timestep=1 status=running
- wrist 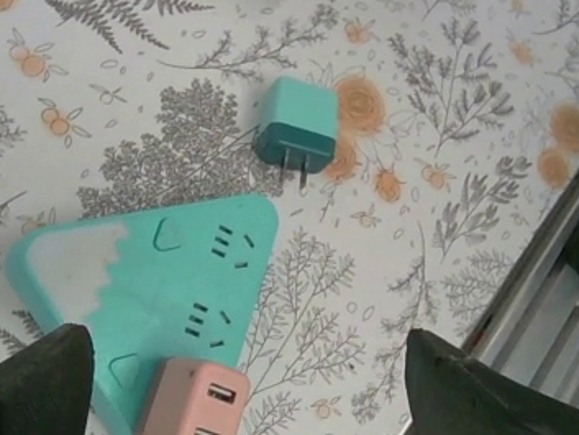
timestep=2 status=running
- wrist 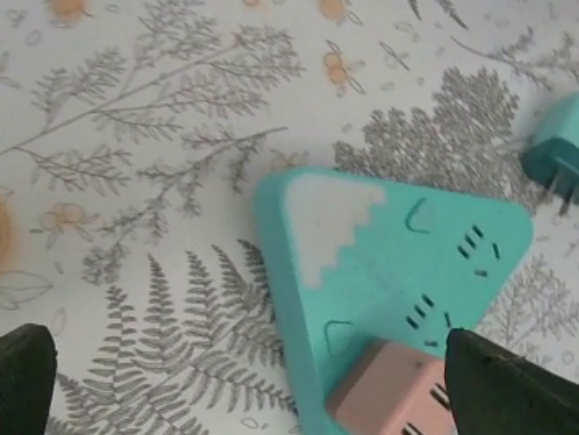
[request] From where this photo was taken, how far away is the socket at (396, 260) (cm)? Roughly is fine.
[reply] 29 cm
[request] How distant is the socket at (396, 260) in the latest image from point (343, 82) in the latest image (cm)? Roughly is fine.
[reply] 10 cm
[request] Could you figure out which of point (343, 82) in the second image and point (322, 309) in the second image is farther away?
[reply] point (343, 82) in the second image
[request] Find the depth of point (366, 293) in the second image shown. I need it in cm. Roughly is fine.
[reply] 28 cm
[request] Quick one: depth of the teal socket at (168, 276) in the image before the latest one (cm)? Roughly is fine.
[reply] 30 cm
